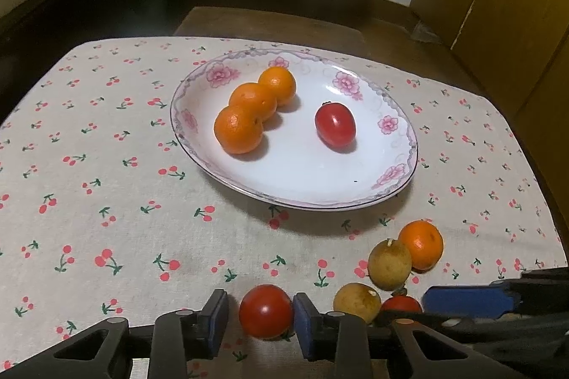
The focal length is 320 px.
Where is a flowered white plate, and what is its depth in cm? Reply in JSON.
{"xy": [297, 170], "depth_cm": 22.3}
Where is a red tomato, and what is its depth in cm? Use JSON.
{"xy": [334, 124], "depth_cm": 22.3}
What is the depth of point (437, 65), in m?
0.98
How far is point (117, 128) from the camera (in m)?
0.23
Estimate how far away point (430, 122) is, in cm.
29.3
